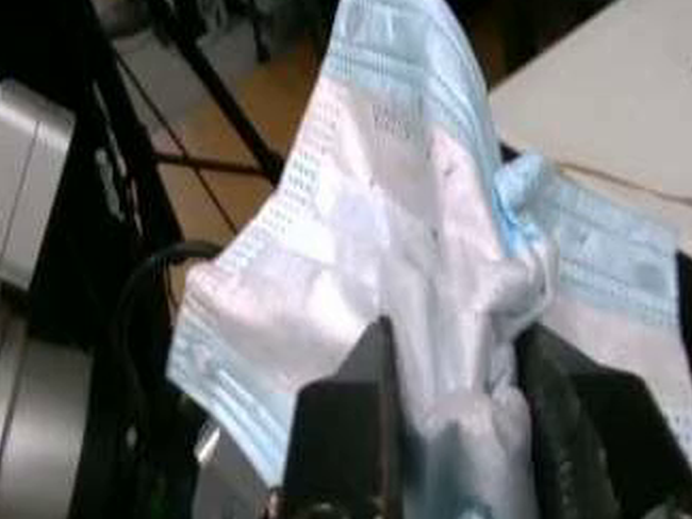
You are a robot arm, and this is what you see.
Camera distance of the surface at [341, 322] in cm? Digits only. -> 14.1
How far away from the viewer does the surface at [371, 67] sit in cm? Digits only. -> 16.5
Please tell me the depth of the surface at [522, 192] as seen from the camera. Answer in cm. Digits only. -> 14.9
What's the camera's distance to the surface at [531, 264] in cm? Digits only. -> 13.7
